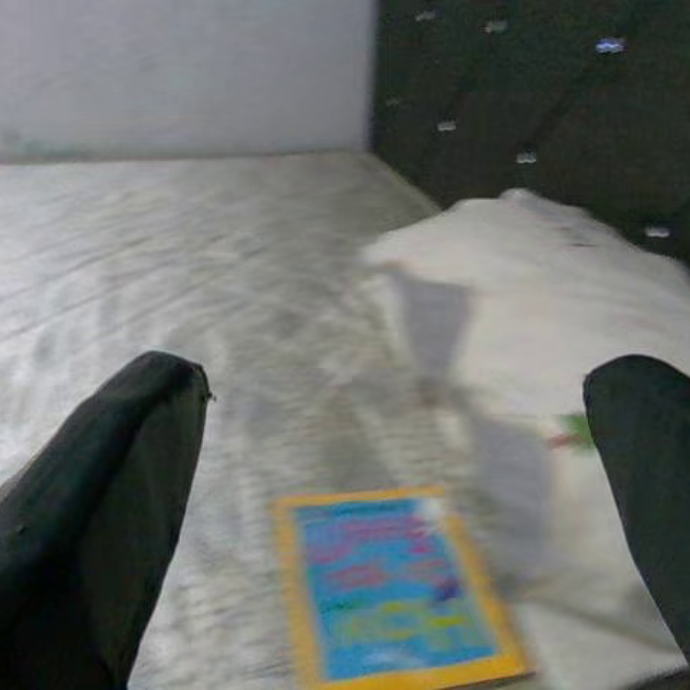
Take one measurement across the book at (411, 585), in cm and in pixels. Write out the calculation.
Physical span ≈ 15.7 cm
Opposite edges: (291, 604), (483, 575)
Span in pixels = √((483 − 291)² + (604 − 575)²) = 194 px
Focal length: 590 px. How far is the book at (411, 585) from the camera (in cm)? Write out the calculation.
Distance from the camera = focal length × physical span / span in pixels = 590 × 15.7 / 194 = 47.7 cm
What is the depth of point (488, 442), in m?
0.520
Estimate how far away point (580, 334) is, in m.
0.520
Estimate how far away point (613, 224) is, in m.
0.760
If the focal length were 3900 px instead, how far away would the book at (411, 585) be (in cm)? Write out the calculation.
Distance from the camera = focal length × physical span / span in pixels = 3900 × 15.7 / 194 = 315.6 cm
